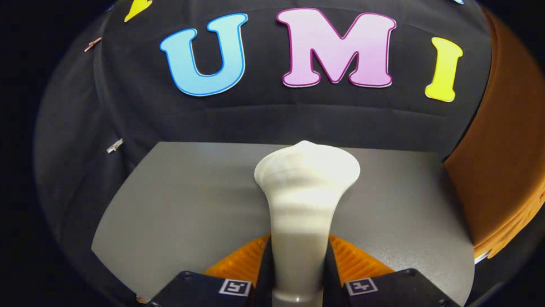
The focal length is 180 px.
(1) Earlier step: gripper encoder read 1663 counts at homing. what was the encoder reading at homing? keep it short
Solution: 1663 counts
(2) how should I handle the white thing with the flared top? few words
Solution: keep it upright, grip gently
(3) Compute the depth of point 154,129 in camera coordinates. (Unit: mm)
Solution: Roughly 765 mm.
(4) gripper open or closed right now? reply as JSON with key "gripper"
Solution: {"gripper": "closed, holding an object"}
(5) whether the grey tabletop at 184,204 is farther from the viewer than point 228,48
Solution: no
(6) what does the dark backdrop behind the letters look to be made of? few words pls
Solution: black fabric
